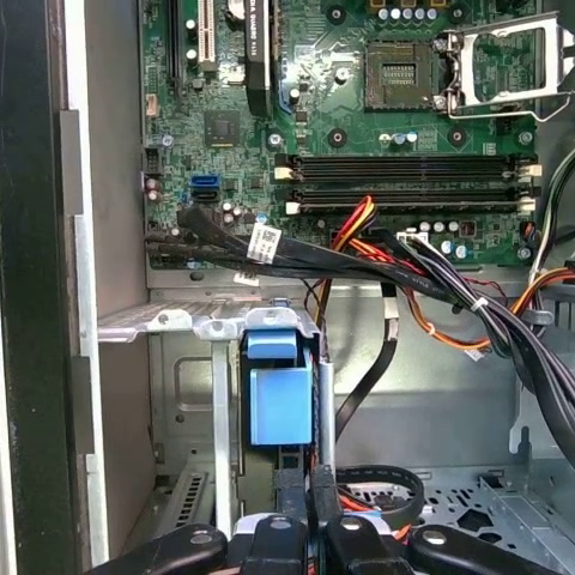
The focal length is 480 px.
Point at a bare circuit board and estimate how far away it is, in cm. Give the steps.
Position in the image: (278, 131)
Opposite edges: (144, 132), (534, 132)
Span in pixels = 534 − 144 = 390 px
True span ≈ 24.3 cm
Distance = focal length × true span ÷ span in pixels = 480 × 24.3 ÷ 390 = 29.9 cm
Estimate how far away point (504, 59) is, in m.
0.290
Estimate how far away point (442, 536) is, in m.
0.100
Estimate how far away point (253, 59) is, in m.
0.224
